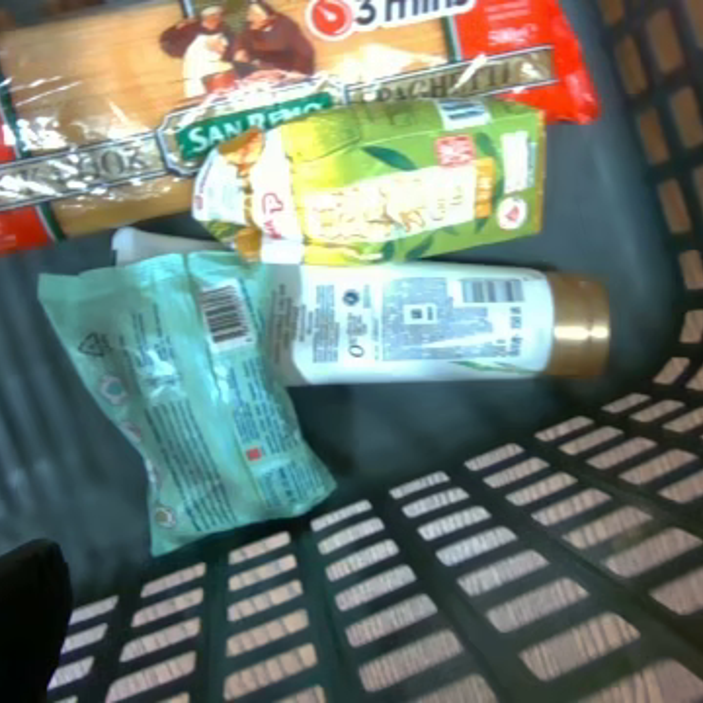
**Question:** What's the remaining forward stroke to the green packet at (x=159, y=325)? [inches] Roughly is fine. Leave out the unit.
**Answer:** 5

